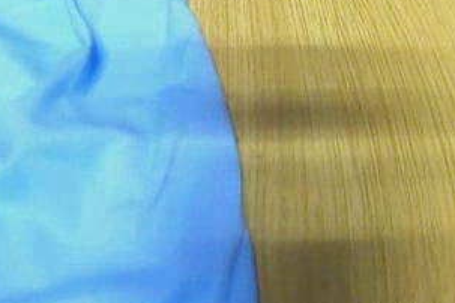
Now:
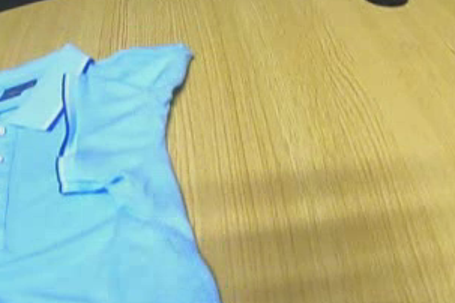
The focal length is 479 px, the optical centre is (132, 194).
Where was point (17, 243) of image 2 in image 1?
out of view
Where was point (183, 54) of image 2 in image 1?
out of view
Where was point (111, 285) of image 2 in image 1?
out of view
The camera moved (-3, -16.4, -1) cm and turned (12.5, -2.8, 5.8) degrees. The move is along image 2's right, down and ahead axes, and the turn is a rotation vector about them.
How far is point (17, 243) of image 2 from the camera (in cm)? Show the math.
Same point in image 1: out of view, so can't triangulate
Depth: about 33.5 cm
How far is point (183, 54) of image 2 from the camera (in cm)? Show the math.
Same point in image 1: out of view, so can't triangulate
Depth: about 42.0 cm
